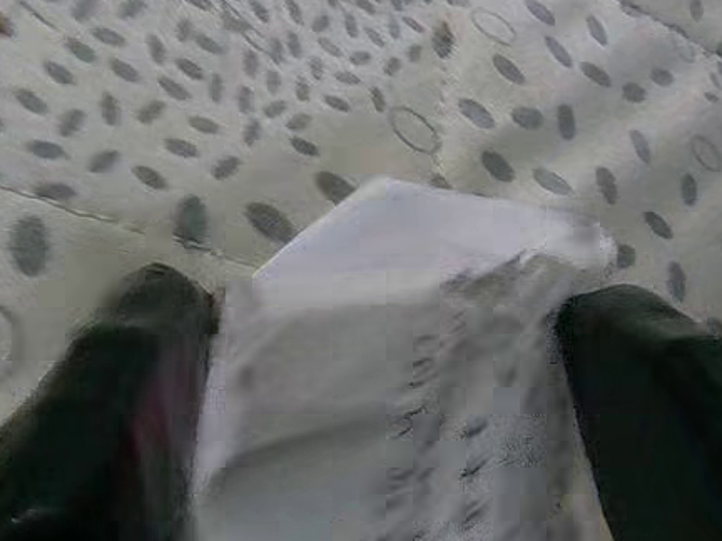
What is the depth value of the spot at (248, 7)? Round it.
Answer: It's 12 centimetres away.
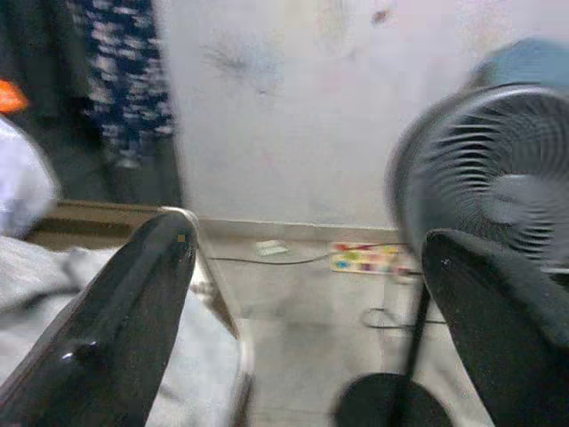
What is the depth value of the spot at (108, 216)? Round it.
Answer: It's 35 centimetres away.
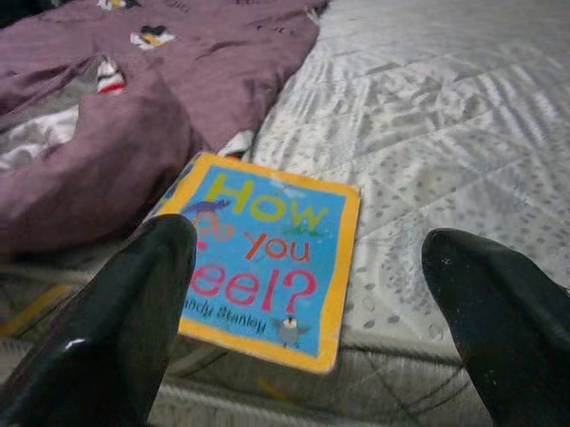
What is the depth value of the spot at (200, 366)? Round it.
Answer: It's 26 centimetres away.
